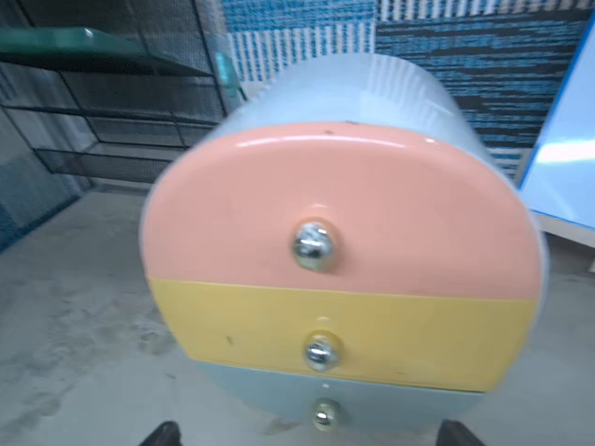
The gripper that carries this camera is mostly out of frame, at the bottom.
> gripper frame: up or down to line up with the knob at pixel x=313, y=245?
Up.
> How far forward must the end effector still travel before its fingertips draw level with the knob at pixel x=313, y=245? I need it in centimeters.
5.3 cm.
